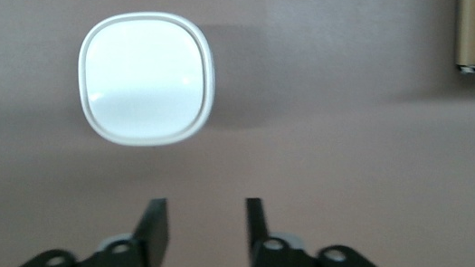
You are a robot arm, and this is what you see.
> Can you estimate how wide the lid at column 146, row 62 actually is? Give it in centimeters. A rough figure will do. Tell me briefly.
It's about 13 cm across.
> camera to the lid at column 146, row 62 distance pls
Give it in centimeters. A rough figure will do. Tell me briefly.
About 33 cm from the camera.
